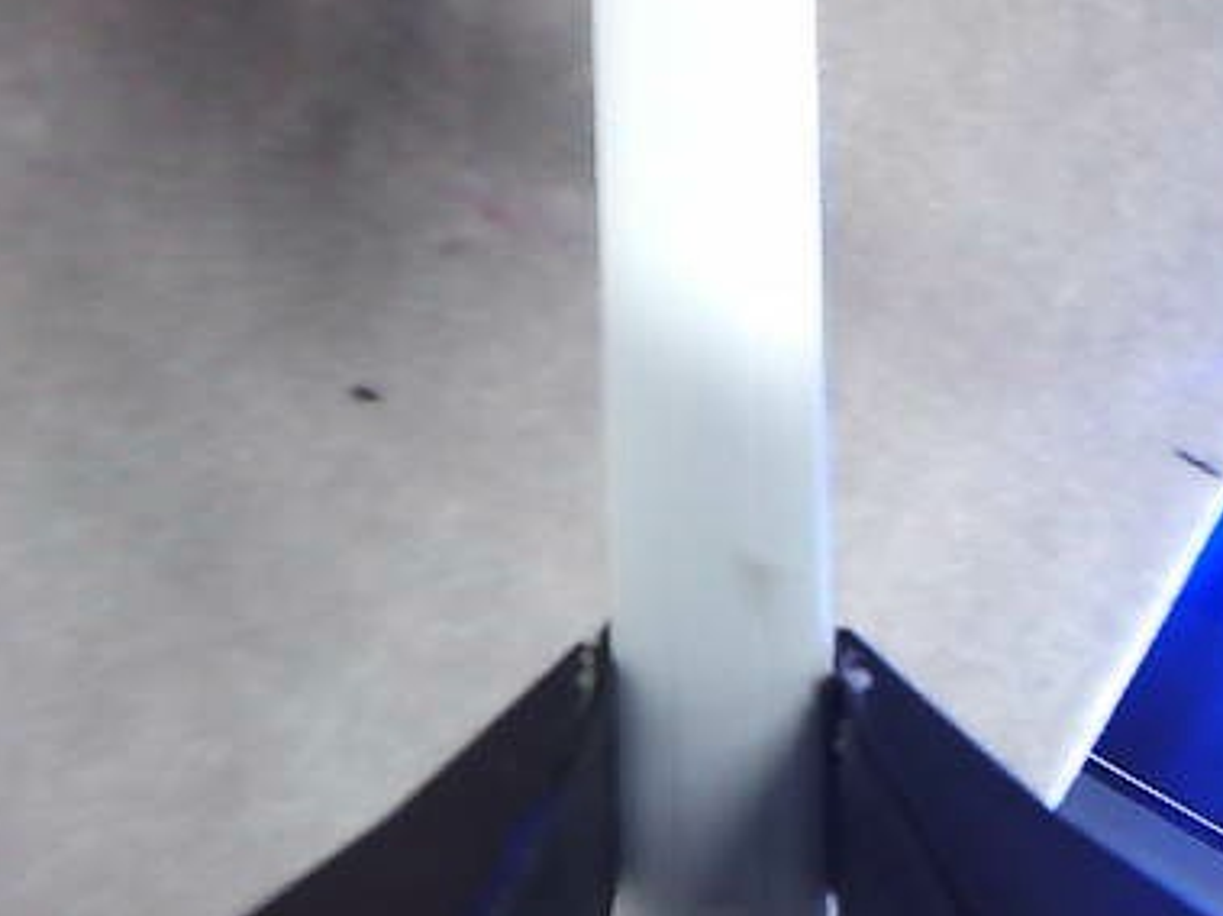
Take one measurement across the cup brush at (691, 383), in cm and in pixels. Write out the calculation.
True size ≈ 1.7 cm
Edge pixels: (606, 385), (825, 381)
Apparent size = sqrt((825 - 606)^2 + (385 - 381)^2) = 219 px
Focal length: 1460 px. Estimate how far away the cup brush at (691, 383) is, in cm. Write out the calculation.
Depth = focal length * true size / apparent size = 1460 * 1.7 / 219 = 11.3 cm
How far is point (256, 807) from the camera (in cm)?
29.2
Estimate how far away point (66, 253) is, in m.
0.293
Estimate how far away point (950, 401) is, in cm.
27.7
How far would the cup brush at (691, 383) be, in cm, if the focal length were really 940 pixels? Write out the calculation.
Depth = focal length * true size / apparent size = 940 * 1.7 / 219 = 7.3 cm
